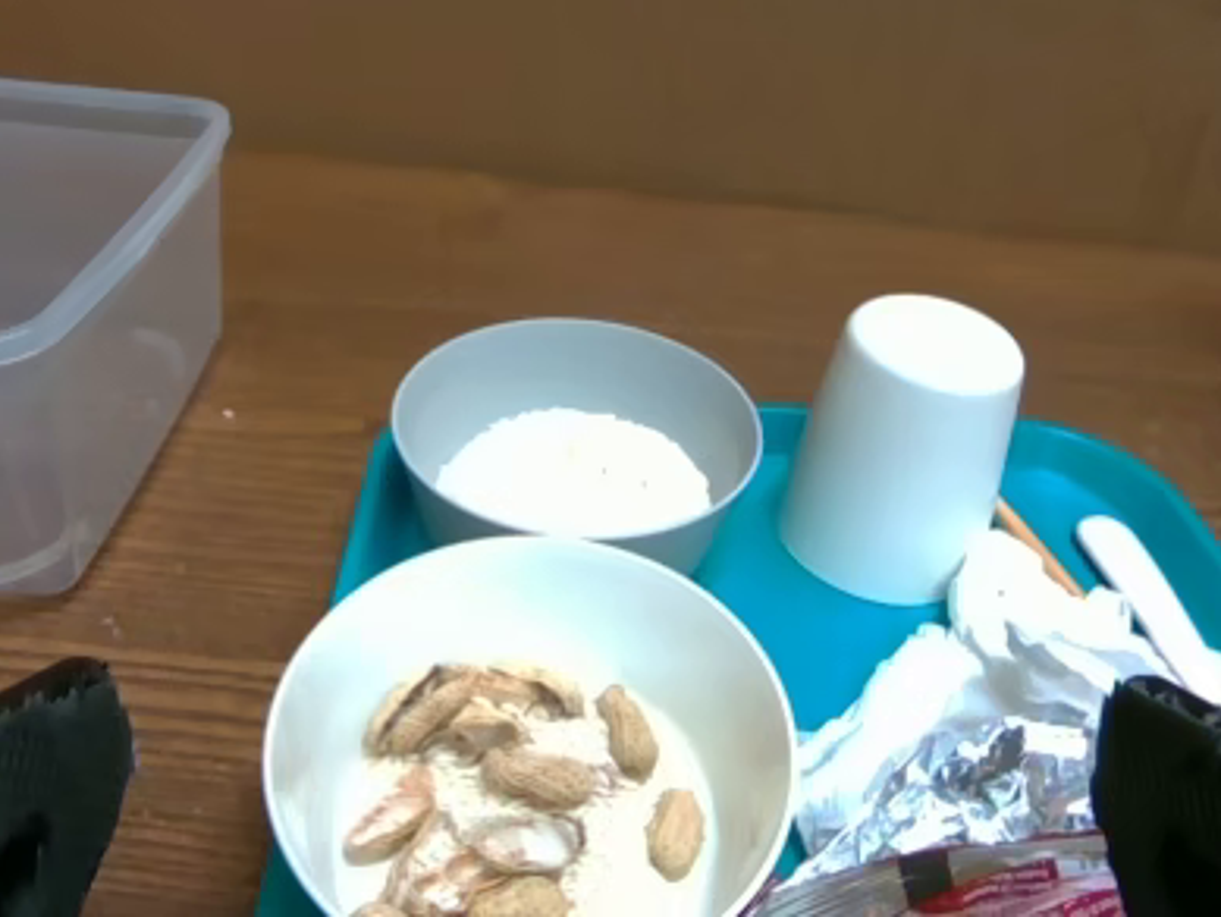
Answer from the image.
To pick up the matte cylindrical cup at pixel (886, 510), how wide is it across in meters?
Answer:
0.06 m
Compute the real length of the matte cylindrical cup at pixel (886, 510). (Unit: meters)
Answer:
0.10 m
depth of the thin wooden stick at pixel (1005, 513)
(Unit: meters)
Answer:
0.36 m
The crinkled foil wrapper at pixel (984, 789) — depth in meters?
Answer:
0.25 m
Distance of the matte cylindrical cup at pixel (886, 510) from the lens in meters?
Answer:
0.32 m
